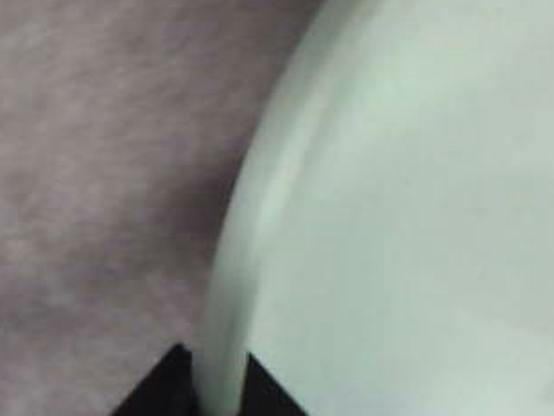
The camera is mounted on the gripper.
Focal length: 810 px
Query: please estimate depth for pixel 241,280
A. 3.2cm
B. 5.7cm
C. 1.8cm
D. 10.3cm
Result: D. 10.3cm
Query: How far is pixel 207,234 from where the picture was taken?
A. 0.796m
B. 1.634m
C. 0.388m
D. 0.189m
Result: D. 0.189m
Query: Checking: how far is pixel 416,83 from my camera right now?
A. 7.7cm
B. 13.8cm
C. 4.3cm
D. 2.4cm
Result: B. 13.8cm
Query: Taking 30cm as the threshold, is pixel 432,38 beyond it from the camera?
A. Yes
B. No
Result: B. No
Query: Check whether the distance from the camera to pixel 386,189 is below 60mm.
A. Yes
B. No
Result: B. No
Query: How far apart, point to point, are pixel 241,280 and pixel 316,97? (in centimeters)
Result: 2.9cm
